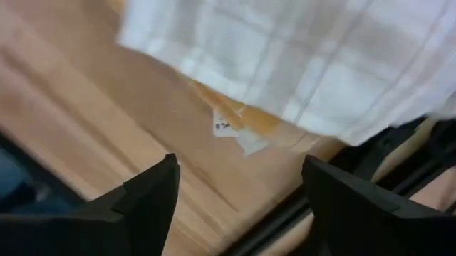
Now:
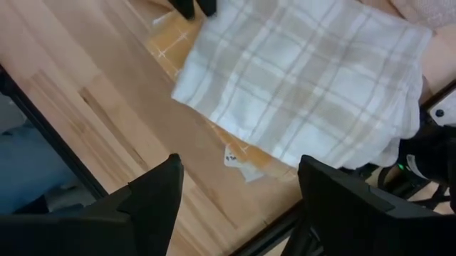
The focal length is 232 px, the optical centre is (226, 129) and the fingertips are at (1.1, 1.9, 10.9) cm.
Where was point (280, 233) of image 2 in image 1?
[296, 213]
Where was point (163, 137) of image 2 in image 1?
[128, 106]
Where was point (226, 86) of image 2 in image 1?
[201, 14]
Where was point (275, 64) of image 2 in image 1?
out of view
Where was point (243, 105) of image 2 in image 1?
[231, 42]
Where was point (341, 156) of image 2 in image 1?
[392, 108]
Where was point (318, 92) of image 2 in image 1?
[356, 5]
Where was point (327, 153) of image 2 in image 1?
[369, 106]
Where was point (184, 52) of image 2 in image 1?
out of view
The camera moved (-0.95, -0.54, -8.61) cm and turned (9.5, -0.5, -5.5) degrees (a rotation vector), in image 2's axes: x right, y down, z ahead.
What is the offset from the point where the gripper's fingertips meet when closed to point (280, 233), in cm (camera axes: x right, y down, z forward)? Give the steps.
Match in image 1: (296, 213)
Lens distortion: small
Without the rotation = (296, 213) rotated by (-9.5, 0.5, 5.5) degrees = (293, 267)
Parallax in y = 267 - 233 = 34 px
Pixels from centre = 267 - 129 = 138 px
Depth = (focal length · move down - pixels from centre · move ahead) / parallax = (232 · (-0.54) - 138 · (-8.61)) / 34 = (-125.28 - (-1188.18)) / 34 = 1062.9 / 34 = 31.3 cm
Right of the camera ≈ 7.3 cm
Down from the camera ≈ 14.2 cm
Offset = (right, down, depth) - fingertips = (7.3, 14.2, 31.3) - (1.1, 1.9, 10.9) = (6.2, 12.3, 20.4) cm
Between the fingers? no
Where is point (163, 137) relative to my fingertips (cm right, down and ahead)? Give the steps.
Match in image 1: (128, 106)
Lens distortion: small
Without the rotation = (128, 106) rotated by (-9.5, 0.5, 5.5) degrees = (132, 135)
Parallax in x = 132 - 163 = -31 px
Pixels from centre = 132 - 226 = -94 px
Depth = (focal length · move right - pixels from centre · move ahead) / parallax = (232 · (-0.95) - (-94) · (-8.61)) / (-31) = (-220.4 - 809.34) / (-31) = -1029.74 / (-31) = 33.2 cm
Right of the camera = (x - centre x) · depth / focal length = (163 - 226) · 33.2 / 232 = -9.0 cm
Down from the camera = (y - centre y) · depth / focal length = (137 - 129) · 33.2 / 232 = 1.1 cm
Offset = (right, down, depth) - fingertips = (-9.0, 1.1, 33.2) - (1.1, 1.9, 10.9) = (-10.1, -0.8, 22.3) cm
Between the fingers? no
